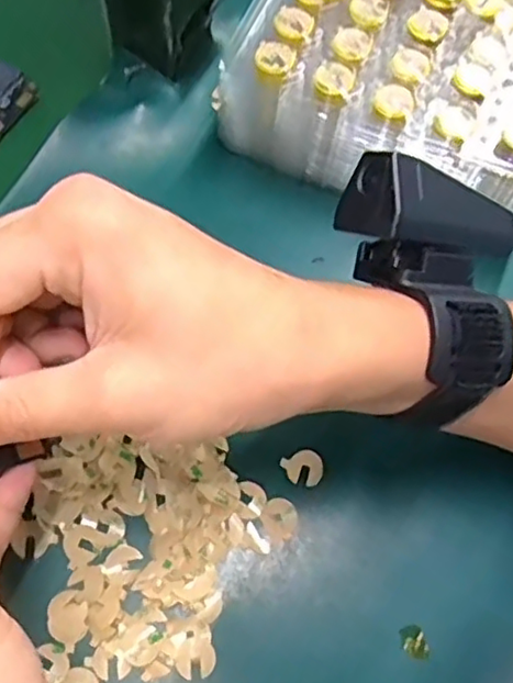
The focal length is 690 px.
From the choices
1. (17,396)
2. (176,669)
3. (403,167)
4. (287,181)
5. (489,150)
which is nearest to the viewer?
(17,396)

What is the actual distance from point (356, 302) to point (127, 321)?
0.078m

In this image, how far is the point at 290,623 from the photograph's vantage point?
0.293 meters

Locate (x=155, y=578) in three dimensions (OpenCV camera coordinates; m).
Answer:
(-0.045, 0.106, 0.294)

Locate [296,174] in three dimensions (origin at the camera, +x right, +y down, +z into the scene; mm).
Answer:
(21, -89, 390)

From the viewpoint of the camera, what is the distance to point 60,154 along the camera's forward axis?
0.377 metres

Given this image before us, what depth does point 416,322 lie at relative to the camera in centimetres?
23.9

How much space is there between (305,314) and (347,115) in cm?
16.4

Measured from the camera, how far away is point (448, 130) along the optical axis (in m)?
0.347

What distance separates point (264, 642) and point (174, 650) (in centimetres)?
4.0

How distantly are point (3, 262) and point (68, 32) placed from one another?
0.404m

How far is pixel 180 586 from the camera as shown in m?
0.293

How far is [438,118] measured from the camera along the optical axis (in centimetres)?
34.9

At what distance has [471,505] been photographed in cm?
32.1

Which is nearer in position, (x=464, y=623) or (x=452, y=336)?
(x=452, y=336)

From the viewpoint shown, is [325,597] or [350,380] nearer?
[350,380]

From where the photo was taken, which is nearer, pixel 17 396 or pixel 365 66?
pixel 17 396

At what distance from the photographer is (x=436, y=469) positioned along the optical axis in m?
0.328

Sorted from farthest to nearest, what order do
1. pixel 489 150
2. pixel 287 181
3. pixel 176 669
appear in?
pixel 287 181, pixel 489 150, pixel 176 669

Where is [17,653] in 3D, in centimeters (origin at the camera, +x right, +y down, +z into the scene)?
(-6.8, 8.9, 18.4)

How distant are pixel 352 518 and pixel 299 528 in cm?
2.6

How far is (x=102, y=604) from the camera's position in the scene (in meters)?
0.289

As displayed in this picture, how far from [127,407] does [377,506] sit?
6.14 inches
